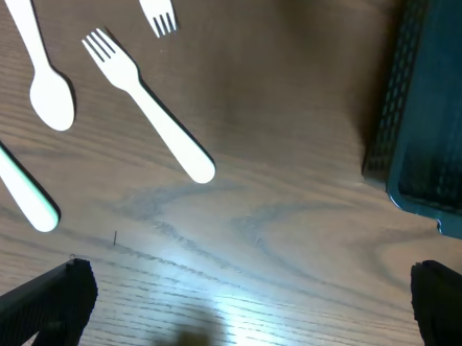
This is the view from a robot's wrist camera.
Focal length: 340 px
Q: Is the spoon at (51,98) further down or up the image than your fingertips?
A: up
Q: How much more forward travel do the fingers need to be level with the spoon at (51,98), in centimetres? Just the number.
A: 21.5
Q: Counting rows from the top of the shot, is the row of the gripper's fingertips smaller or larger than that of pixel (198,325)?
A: smaller
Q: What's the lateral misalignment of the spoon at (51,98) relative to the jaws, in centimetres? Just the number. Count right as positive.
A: -17.1
